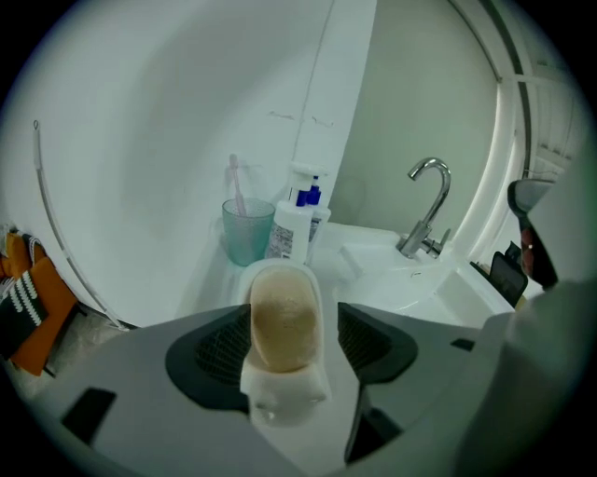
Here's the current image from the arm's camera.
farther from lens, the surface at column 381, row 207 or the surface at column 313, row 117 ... The surface at column 381, row 207.
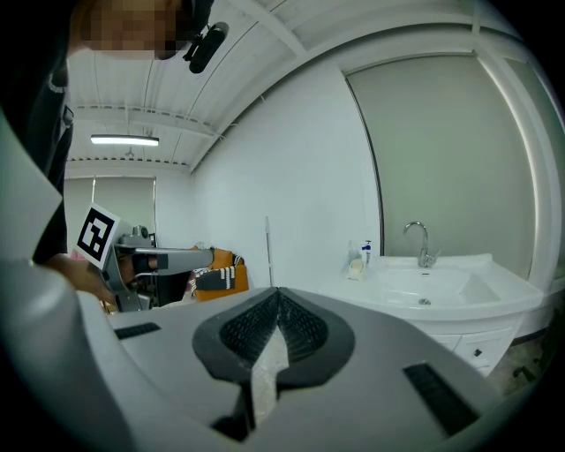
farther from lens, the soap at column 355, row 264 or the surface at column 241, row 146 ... The surface at column 241, row 146.
